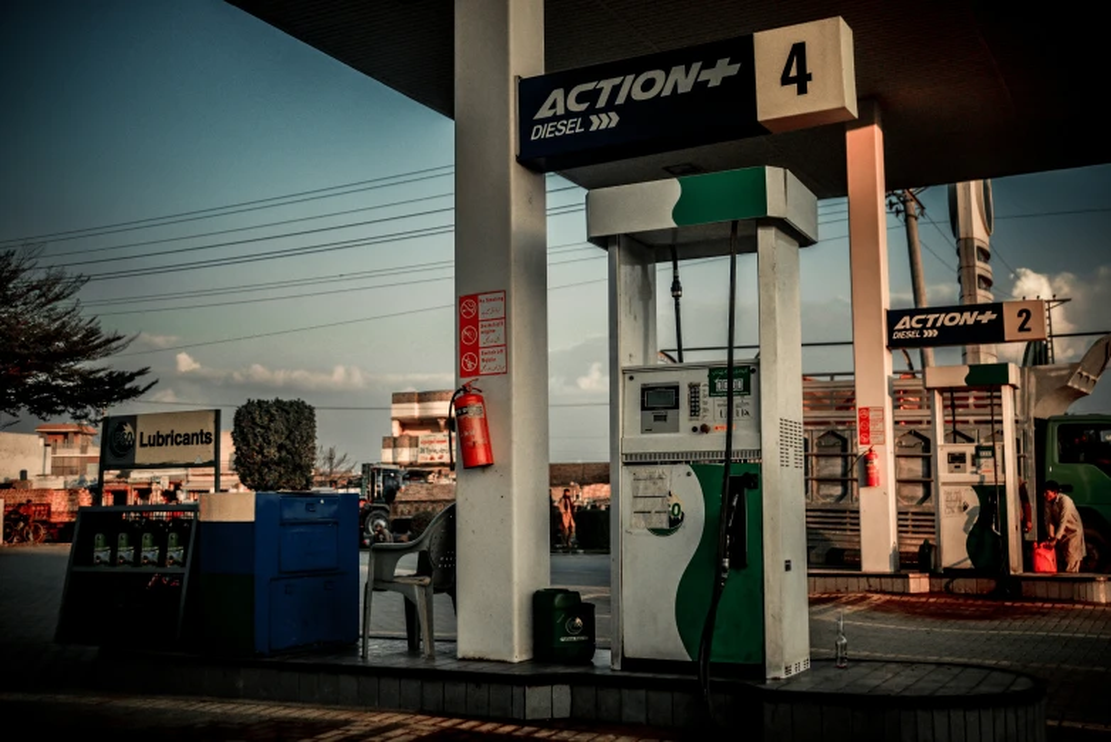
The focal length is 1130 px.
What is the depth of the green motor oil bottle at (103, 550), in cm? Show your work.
Opposite edges: (102, 532), (102, 565)
Real size: about 26.1 cm
Apparent size = 565 - 532 = 33 px
Depth = focal length * real size / apparent size = 1130 * 26.1 / 33 = 893.7 cm
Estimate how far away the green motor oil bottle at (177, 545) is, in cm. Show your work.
Opposite edges: (180, 518), (173, 567)
Real size: about 37.3 cm
Apparent size = sqrt((180 - 173)^2 + (567 - 518)^2) = 49 px
Depth = focal length * real size / apparent size = 1130 * 37.3 / 49 = 860.2 cm
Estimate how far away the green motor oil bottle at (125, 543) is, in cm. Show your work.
Opposite edges: (125, 521), (125, 565)
Real size: about 34.9 cm
Apparent size = 565 - 521 = 44 px
Depth = focal length * real size / apparent size = 1130 * 34.9 / 44 = 896.3 cm
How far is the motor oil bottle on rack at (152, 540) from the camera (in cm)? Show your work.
Opposite edges: (151, 514), (147, 566)
Real size: about 40.7 cm
Apparent size = sqrt((151 - 147)^2 + (566 - 514)^2) = 52 px
Depth = focal length * real size / apparent size = 1130 * 40.7 / 52 = 884.4 cm
